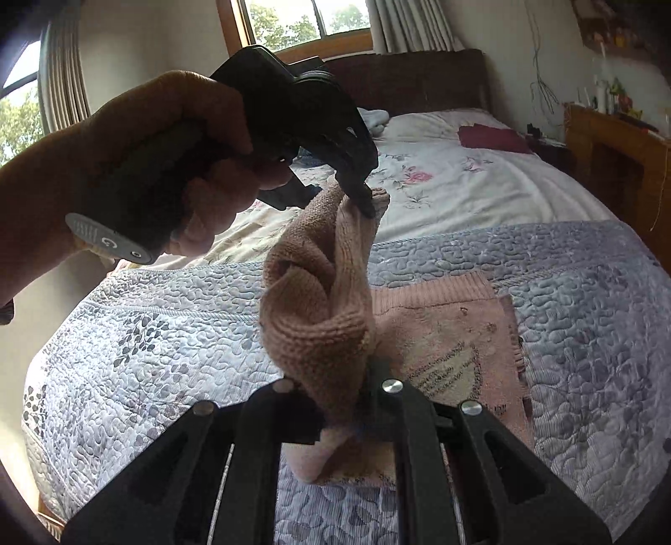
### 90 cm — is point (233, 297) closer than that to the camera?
yes

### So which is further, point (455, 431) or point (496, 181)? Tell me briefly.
Point (496, 181).

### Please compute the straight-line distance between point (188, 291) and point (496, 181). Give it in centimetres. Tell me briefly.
About 88.9 cm apart.

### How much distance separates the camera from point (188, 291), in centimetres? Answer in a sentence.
The camera is 54.8 cm from point (188, 291).

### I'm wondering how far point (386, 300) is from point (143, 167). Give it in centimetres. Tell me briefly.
About 35.9 cm.

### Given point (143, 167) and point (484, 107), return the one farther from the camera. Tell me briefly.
Farther: point (484, 107)

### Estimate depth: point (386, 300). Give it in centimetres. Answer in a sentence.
I'd say 38.9 cm.

